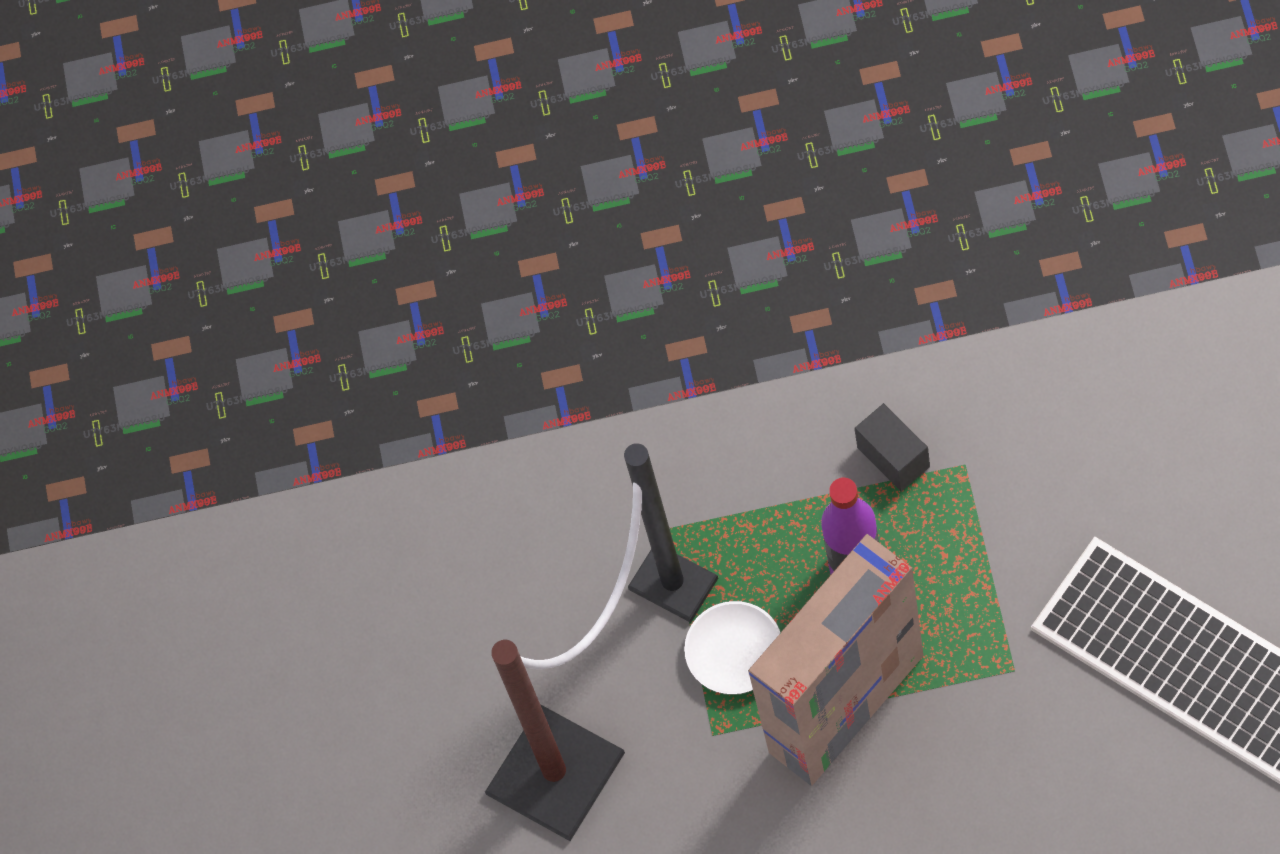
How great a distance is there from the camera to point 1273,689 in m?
4.30

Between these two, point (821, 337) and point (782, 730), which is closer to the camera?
point (782, 730)

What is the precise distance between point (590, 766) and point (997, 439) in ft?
1.98

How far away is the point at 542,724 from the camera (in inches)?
164.52

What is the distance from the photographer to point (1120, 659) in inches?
170.30

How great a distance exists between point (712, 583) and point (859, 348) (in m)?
1.07

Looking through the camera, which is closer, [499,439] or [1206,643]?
[1206,643]

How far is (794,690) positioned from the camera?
13.368 ft

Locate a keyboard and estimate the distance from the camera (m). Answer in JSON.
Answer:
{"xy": [1170, 652], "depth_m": 4.322}

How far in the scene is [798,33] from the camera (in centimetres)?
563.0

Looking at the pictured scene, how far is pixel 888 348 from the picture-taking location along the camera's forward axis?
5421 millimetres

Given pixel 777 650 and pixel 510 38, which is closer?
pixel 777 650

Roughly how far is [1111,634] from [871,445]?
0.34 m

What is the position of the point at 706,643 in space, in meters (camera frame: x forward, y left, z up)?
(4.398, -0.075, -0.244)

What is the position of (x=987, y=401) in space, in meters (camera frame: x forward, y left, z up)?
(4.482, -0.400, 0.029)

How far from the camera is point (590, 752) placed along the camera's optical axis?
4.35 metres

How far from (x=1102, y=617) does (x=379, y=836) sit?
844 mm

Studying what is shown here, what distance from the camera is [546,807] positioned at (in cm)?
433.3
